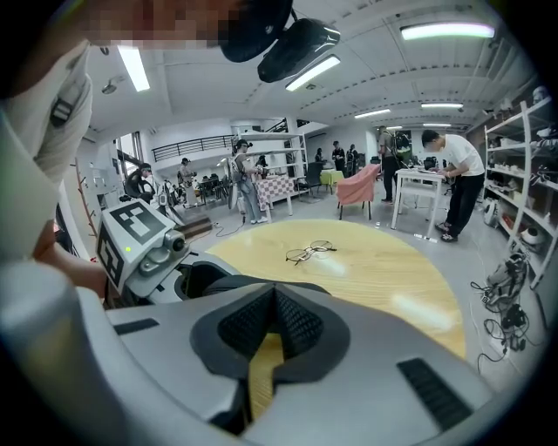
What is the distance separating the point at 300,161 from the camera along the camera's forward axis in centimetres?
394.3

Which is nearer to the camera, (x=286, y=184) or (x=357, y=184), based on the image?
(x=357, y=184)

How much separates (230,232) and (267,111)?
12.143ft

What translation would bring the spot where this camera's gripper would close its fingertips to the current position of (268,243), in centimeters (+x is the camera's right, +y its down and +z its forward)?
(-2.5, 1.6, 28.2)

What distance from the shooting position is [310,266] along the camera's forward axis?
277 millimetres

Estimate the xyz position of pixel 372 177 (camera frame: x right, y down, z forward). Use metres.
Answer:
(1.409, -0.647, 1.683)

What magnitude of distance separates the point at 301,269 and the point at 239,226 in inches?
95.42

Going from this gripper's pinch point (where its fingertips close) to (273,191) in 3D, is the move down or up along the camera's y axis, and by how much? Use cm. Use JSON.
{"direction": "up", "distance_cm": 54.9}

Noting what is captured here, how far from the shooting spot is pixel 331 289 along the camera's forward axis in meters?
0.211

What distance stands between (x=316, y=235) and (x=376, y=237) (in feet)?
0.567

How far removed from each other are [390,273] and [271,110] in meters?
4.696

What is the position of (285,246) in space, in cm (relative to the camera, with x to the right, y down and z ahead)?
(1.9, 7.2, 36.4)

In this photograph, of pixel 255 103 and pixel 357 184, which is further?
pixel 255 103

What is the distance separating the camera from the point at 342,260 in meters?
0.273

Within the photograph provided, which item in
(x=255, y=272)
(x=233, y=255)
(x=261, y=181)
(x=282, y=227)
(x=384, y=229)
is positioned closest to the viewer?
(x=255, y=272)

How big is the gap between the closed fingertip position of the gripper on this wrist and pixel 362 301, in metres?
0.178

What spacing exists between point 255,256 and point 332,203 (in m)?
2.985

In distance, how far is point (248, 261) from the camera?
0.321 meters

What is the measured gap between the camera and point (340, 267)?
0.256 meters

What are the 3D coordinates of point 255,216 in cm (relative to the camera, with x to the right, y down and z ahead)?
(-42.7, -7.1, 242.5)

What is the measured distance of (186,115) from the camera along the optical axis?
2.380 meters

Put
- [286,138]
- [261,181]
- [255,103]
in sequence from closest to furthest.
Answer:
[261,181], [255,103], [286,138]

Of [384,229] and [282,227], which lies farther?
[384,229]

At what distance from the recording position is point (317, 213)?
2530 millimetres

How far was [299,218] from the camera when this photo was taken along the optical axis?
8.200 feet

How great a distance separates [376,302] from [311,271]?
0.135 meters

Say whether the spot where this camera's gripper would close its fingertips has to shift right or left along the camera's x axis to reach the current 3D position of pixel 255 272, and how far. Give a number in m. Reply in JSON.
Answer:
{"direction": "left", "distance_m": 0.045}
